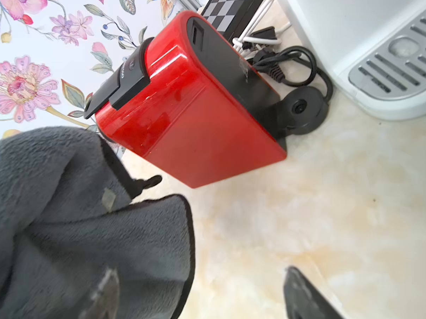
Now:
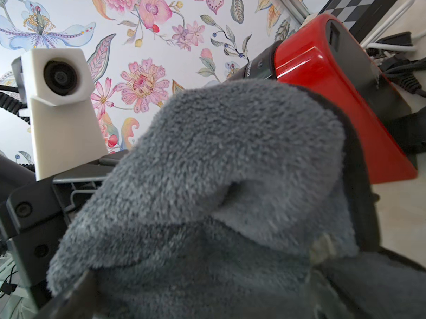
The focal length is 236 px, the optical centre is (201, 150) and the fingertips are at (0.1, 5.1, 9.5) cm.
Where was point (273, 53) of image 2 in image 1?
[143, 52]
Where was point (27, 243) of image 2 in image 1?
out of view
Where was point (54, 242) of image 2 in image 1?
out of view
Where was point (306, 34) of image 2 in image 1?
[170, 33]
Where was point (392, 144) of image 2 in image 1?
[262, 132]
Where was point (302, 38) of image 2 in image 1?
[167, 37]
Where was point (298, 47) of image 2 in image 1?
[163, 47]
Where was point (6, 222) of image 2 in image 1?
out of view
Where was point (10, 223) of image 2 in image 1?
out of view
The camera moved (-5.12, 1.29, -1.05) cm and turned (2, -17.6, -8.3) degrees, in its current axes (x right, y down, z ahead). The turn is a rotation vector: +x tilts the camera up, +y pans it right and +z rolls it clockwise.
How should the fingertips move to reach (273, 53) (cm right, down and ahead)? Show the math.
In image 1: (143, 52)
Lens distortion: small
Corrected for the turn = (143, 52) rotated by (-2, 17.6, 8.3) degrees = (230, 61)
Disparity in x = 230 - 273 = -43 px
Pixels from centre = 230 - 201 = 29 px
Depth = (focal length * move right - pixels from centre * move ahead) / disparity = (236 * (-5.12) - 29 * (-1.05)) / (-43) = (-1208.32 - (-30.45)) / (-43) = -1177.87 / (-43) = 27.4 cm
Right of the camera ≈ 8.4 cm
Down from the camera ≈ -10.5 cm
From the fingertips = (right, down, depth) - fingertips = (8.4, -10.5, 27.4) - (0.1, 5.1, 9.5) = (8.3, -15.6, 17.9) cm
Between the fingers? no
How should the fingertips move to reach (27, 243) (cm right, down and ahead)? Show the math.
In image 1: out of view, so can't triangulate
Depth by eye ≈ 12.1 cm
Right of the camera ≈ -8.9 cm
Down from the camera ≈ 4.5 cm
From the fingertips = (right, down, depth) - fingertips = (-8.9, 4.5, 12.1) - (0.1, 5.1, 9.5) = (-9.0, -0.6, 2.6) cm
Between the fingers? no
